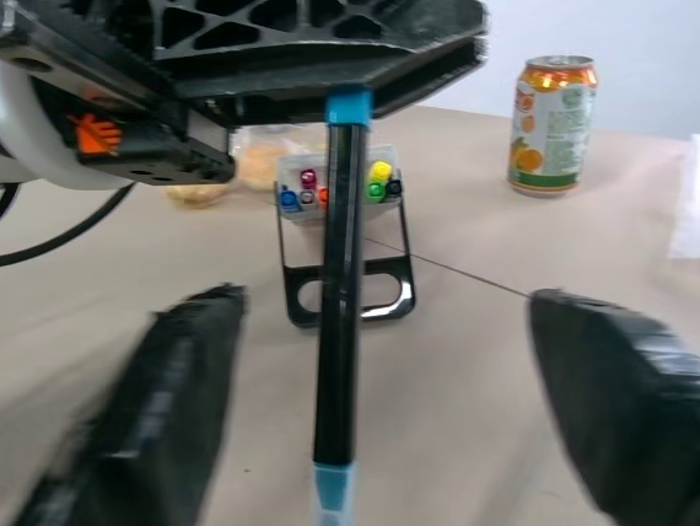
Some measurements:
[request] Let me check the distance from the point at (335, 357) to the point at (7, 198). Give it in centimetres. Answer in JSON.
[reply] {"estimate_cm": 17.0}
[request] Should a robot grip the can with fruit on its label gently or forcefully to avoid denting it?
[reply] Gently
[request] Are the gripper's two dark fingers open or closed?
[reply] Wide open
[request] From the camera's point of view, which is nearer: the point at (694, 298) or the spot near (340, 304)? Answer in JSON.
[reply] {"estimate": "spot near (340, 304)"}
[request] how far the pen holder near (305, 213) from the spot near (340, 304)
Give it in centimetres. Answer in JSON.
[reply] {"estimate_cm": 18.9}
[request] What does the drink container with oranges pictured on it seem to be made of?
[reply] Thin metal
